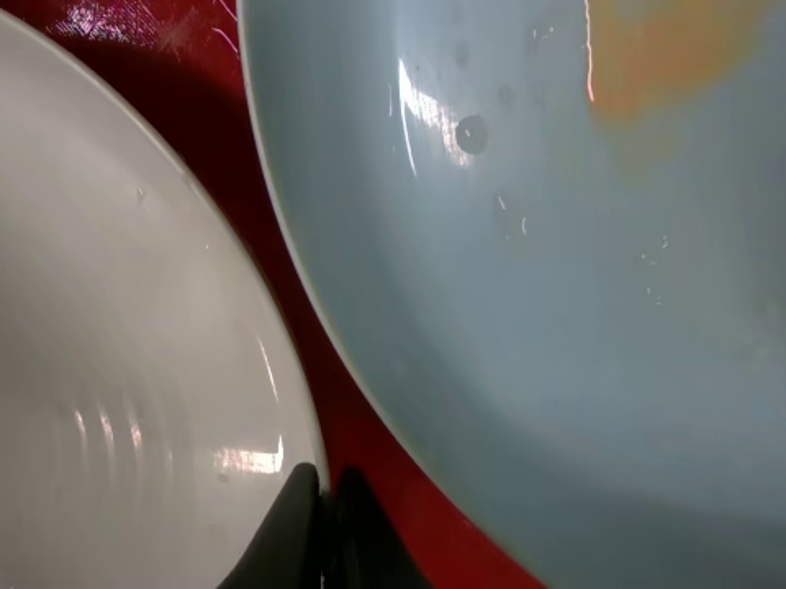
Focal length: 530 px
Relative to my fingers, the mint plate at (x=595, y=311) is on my right.
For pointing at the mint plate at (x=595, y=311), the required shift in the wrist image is up.
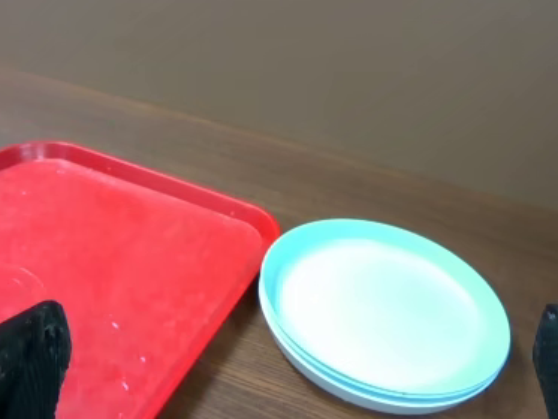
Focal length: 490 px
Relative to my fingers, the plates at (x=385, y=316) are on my right.
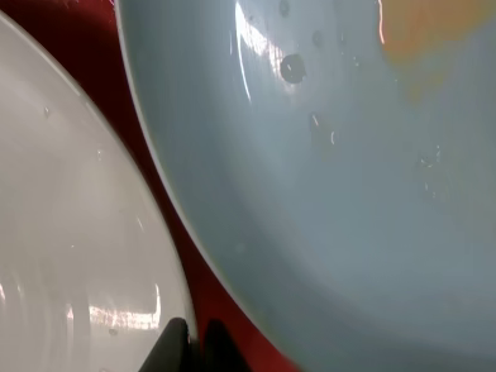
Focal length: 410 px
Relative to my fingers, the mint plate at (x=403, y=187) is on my right.
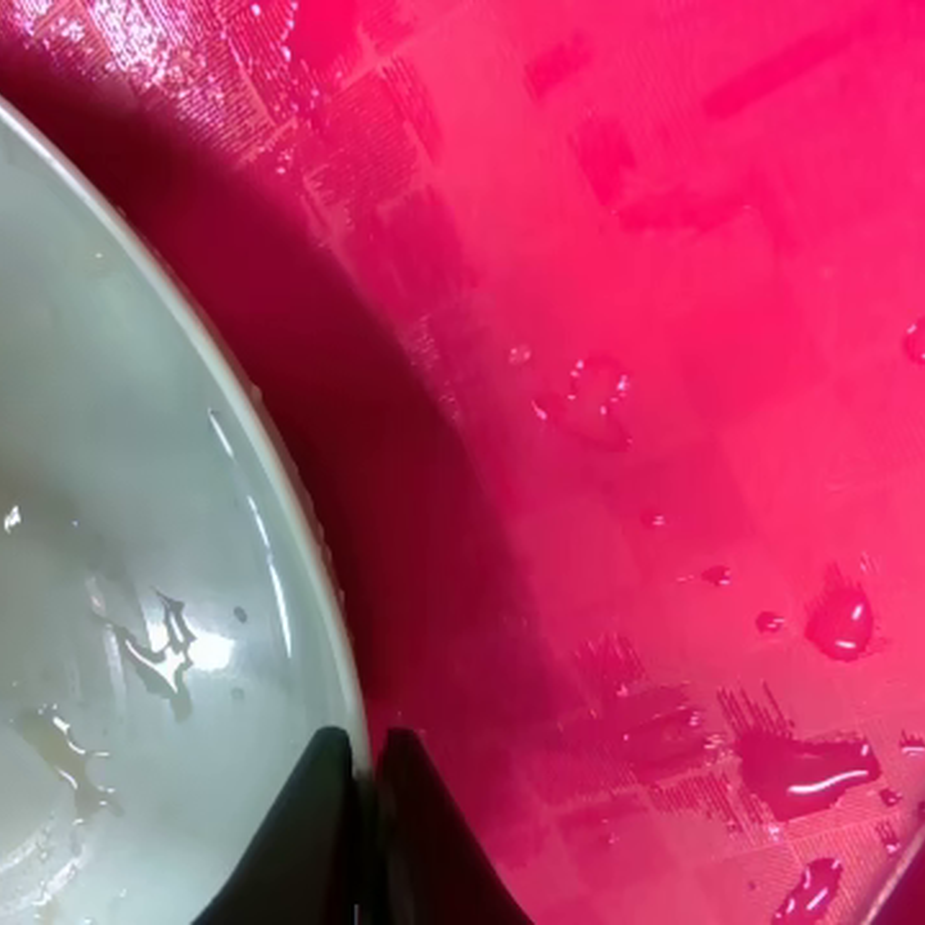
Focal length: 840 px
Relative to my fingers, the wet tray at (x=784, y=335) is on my right.
